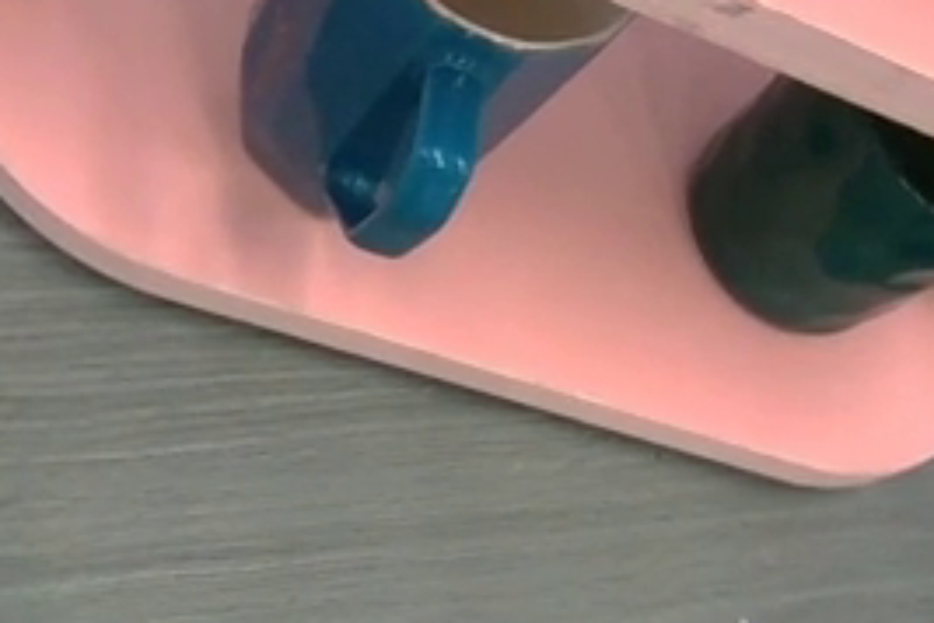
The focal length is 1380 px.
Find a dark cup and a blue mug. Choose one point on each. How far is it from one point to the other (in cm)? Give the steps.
Dark cup: at (848, 218), depth ≈ 40.7 cm
Blue mug: at (379, 68), depth ≈ 32.4 cm
Gap across the image ≈ 14.2 cm
Depth gap = 40.7 - 32.4 = 8.3 cm
Straight-line distance = √(gap across the image² + depth gap²) = √(14.2² + 8.3²) = 16.4 cm
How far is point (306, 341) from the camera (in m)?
0.411
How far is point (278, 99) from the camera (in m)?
0.363
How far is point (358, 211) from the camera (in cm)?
35.0
